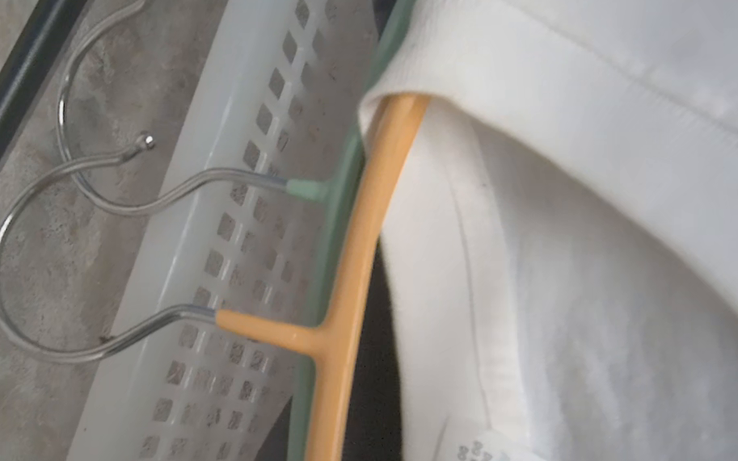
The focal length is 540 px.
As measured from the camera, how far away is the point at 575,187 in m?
0.120

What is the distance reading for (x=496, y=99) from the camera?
0.111m

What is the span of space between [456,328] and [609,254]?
0.102 feet

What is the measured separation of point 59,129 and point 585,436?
251 millimetres

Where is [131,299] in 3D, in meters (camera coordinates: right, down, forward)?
(-0.061, 0.016, 0.129)

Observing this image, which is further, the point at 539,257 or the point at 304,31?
the point at 304,31

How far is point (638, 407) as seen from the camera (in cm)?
11.1

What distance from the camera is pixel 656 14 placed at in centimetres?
11.7

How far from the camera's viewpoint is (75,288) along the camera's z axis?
0.231m

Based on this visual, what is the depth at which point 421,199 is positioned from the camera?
0.114 m

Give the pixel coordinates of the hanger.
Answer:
(326, 424)

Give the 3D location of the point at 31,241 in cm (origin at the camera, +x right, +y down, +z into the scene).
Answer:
(-16.5, 0.4, 23.8)

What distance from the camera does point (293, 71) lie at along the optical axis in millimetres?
161

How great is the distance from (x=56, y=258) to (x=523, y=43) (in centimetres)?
21.7

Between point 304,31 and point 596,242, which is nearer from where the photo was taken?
point 596,242

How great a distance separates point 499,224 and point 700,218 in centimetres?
3.1

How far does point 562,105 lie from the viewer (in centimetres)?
11.3

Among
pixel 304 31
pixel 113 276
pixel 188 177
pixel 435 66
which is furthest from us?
pixel 113 276
